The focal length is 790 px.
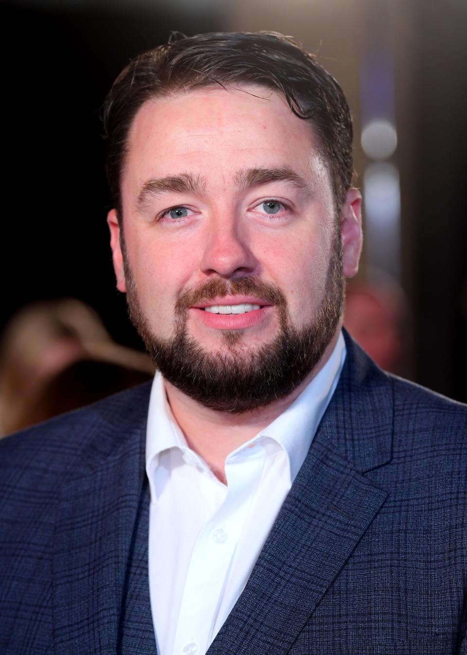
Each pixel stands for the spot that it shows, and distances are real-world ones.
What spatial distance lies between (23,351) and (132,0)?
2670mm

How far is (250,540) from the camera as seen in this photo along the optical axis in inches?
66.3

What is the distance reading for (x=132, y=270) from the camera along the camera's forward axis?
1883mm

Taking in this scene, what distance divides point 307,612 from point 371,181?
14.3 feet

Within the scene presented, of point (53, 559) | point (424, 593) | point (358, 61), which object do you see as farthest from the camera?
point (358, 61)

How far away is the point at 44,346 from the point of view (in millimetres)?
3385

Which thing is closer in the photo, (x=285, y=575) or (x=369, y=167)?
(x=285, y=575)

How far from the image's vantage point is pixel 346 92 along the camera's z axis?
5352 mm

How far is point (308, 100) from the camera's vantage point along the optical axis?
5.94 ft

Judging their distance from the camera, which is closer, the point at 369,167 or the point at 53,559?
the point at 53,559

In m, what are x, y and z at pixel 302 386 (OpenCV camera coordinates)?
(0.16, 0.14, 1.81)

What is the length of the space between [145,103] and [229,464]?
86 cm

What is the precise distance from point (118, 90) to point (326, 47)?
12.3ft

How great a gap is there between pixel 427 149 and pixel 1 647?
4.73 meters

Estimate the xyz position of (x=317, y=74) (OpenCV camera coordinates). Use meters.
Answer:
(0.20, -0.60, 1.87)

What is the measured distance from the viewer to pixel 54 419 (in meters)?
2.15

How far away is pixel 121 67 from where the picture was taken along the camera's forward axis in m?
4.93

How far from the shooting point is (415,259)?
5684 mm

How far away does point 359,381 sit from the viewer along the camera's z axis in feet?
6.09

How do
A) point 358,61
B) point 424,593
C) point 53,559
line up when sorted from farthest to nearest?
point 358,61 → point 53,559 → point 424,593

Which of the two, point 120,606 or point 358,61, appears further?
point 358,61

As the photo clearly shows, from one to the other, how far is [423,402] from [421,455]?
6.0 inches

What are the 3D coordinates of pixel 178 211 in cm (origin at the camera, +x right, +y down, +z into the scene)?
(-12, -26, 176)
